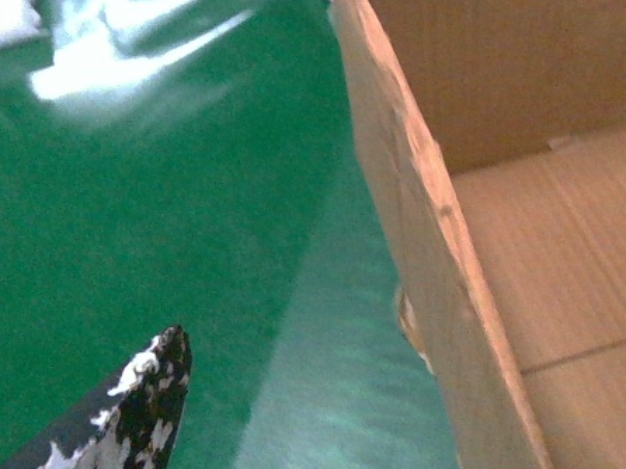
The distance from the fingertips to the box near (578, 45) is 11.2 inches.
